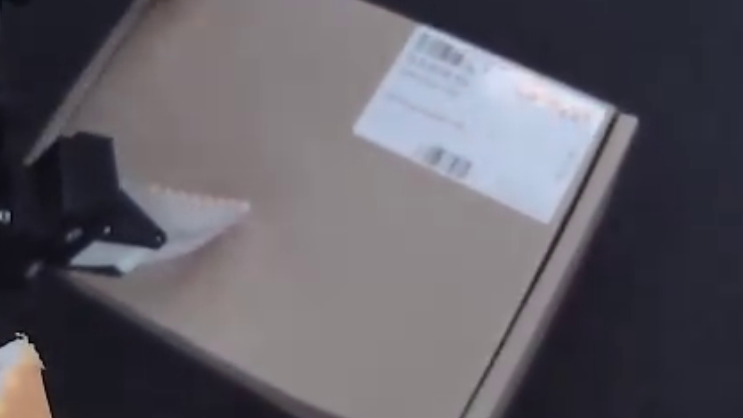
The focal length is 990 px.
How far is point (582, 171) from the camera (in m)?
0.301
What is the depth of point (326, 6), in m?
0.332
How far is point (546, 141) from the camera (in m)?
0.305
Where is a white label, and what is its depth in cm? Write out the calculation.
Pixel: (457, 109)
Edges: (386, 75), (584, 168)
Apparent size = sqrt((584 - 386)**2 + (168 - 75)**2) = 219 px
Real size ~ 7.1 cm
Distance from the camera = focal length * real size / apparent size = 990 * 7.1 / 219 = 32.1 cm
